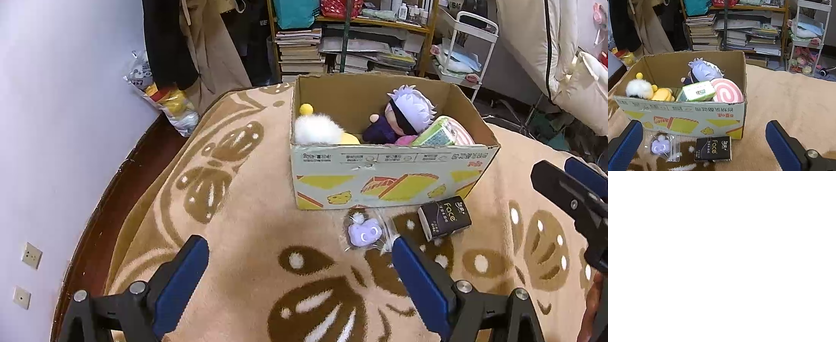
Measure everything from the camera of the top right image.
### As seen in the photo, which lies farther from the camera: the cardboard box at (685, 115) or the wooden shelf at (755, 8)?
wooden shelf

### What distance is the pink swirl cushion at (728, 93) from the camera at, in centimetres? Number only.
25.8

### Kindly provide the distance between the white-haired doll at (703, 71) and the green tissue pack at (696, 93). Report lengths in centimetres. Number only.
8.6

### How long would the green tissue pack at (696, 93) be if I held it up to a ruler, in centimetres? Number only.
5.8

